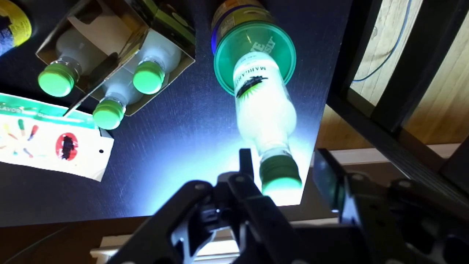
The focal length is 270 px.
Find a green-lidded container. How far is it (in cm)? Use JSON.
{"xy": [256, 36], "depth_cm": 26.6}
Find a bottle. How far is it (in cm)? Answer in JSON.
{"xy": [80, 56], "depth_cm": 26.7}
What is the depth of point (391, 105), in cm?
39.3
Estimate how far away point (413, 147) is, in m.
0.37
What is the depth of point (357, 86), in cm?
135.0
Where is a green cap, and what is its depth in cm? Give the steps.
Position in the image: (148, 76)
Edges: (143, 93), (153, 62)
Apparent span = √((153 - 143)² + (93 - 62)²) = 33 px
True span ≈ 2.9 cm
Distance from the camera = focal length × true span / apparent span = 270 × 2.9 / 33 = 23.7 cm
